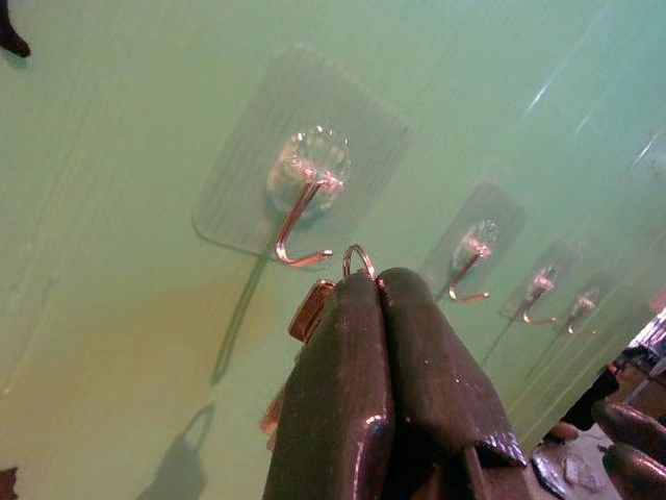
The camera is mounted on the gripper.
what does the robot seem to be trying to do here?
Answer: it looks like it's hanging a small item by its ring on a hook, or taking it off.
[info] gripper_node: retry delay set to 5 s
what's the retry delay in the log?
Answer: 5 s
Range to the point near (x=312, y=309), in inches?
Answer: 5.0 inches from the camera.
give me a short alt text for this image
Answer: gripper holding a small ringed item near wall hooks
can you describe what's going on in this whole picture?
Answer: a dark two-fingered gripper is pinching a small item with a metal ring, close to a pale green surface. a row of metal hooks on clear square backings is stuck to that surface, and shadows fall across it. there's some blurry clutter down in the bottom right corner.
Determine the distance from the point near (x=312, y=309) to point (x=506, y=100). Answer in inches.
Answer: I get 4.6 inches.
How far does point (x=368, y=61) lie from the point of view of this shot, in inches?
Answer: Roughly 5.0 inches from the viewpoint.
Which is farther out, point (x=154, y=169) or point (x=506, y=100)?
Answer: It would be point (x=506, y=100).
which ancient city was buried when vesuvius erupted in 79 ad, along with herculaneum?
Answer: pompeii
